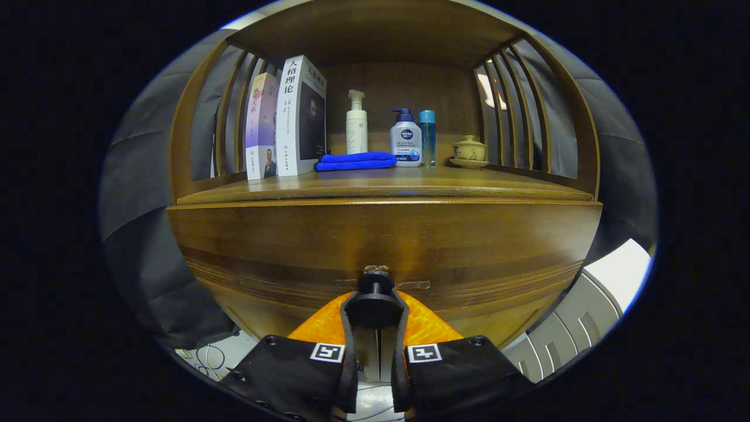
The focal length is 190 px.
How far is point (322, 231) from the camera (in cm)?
13.7
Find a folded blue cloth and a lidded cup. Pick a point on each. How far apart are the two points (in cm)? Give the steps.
Folded blue cloth: pixel (355, 162), depth ≈ 30.7 cm
Lidded cup: pixel (469, 149), depth ≈ 33.6 cm
Offset in the image plane ≈ 22.8 cm
Depth offset = 33.6 - 30.7 = 2.9 cm
Straight-line distance = sqrt(offset in the image plane^2 + depth offset^2) = sqrt(22.8^2 + 2.9^2) = 23.0 cm
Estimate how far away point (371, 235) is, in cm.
13.6
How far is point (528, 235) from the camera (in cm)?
13.0
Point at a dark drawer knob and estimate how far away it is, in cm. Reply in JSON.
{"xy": [376, 282], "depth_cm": 13.4}
